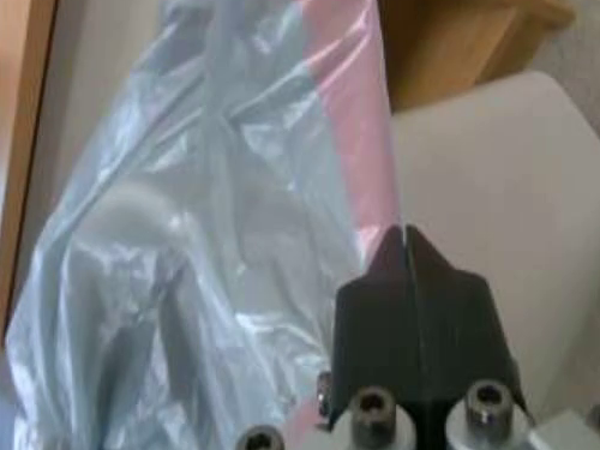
For this image, determine the depth of the surface at column 31, row 153.
16.8 inches

For this image, determine the depth of the surface at column 490, row 424.
3.4 inches

Could you estimate how far the surface at column 114, row 30 is from the camera?
15.8 inches

Estimate the camera's range to the surface at column 407, row 87.
24.8 inches

Say how far the surface at column 534, row 39 is from the surface at column 461, row 37.
2.8 inches

Looking at this photo, what's the depth of the surface at column 534, row 39?
21.6 inches

What's the distance between the surface at column 31, row 153 and the surface at column 407, row 87?
14.7 inches

How far into the scene is the surface at column 415, row 41, counting from the camera?
24.5 inches

